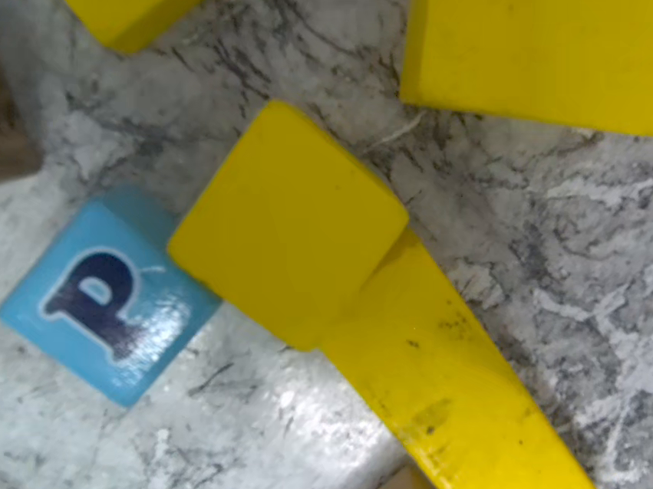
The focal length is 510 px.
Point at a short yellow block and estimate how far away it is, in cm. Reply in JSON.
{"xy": [285, 222], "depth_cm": 8.2}
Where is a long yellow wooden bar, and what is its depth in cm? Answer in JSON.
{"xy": [446, 415], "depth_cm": 11.4}
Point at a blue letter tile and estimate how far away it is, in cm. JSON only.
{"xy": [111, 295], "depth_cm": 9.2}
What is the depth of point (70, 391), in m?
0.114
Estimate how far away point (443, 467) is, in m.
0.117
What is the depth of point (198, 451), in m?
0.121
